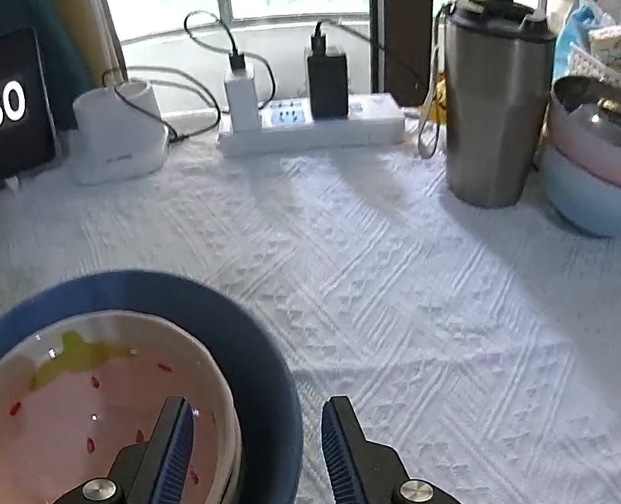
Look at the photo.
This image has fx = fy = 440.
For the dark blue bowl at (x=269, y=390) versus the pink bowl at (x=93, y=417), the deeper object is the pink bowl.
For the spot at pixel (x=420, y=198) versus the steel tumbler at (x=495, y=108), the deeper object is the spot at pixel (x=420, y=198).
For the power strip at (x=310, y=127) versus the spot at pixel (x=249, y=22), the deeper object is the spot at pixel (x=249, y=22).
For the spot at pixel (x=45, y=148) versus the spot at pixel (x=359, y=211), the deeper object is the spot at pixel (x=45, y=148).
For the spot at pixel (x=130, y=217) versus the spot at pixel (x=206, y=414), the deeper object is the spot at pixel (x=130, y=217).
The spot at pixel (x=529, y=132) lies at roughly 29.5 centimeters from the camera.
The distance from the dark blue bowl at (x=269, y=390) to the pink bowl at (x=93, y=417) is 9.5 centimeters.
